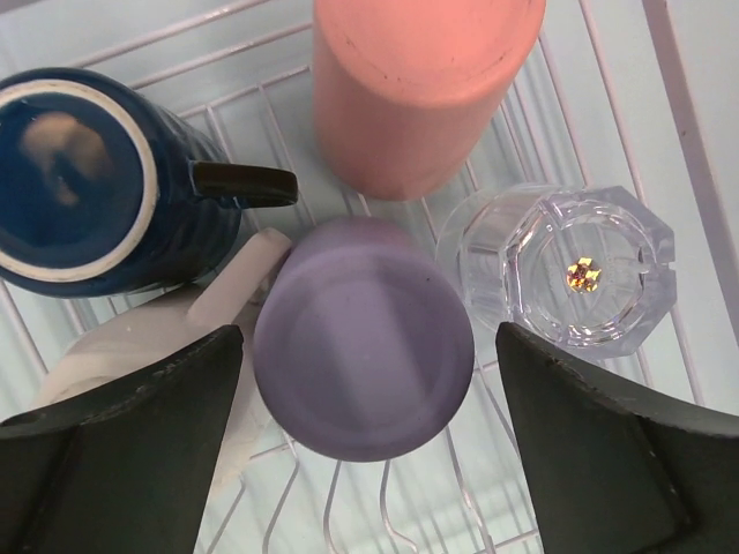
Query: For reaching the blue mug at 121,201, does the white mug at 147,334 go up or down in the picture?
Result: up
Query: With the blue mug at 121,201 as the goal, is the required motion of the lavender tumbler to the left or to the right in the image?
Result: left
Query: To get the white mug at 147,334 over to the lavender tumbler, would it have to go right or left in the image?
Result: right
